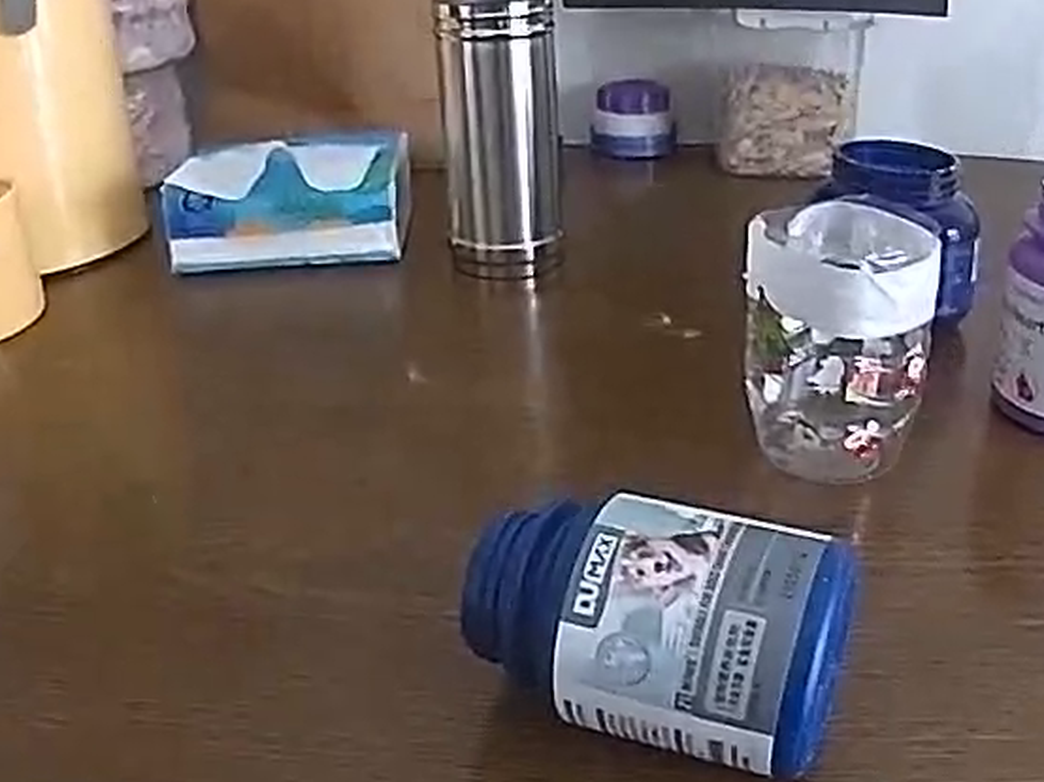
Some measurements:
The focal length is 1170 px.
The longest measurement of the tissue box near (287,204) is around 14.0cm.
Weighing the blue bottle-shaped container near (669,634) against the yellow thermos jug near (19,49) for camera distance, the nearer is the blue bottle-shaped container.
Taking depth into account, the desk near (57,671) and the tissue box near (287,204) are 33.8cm apart.
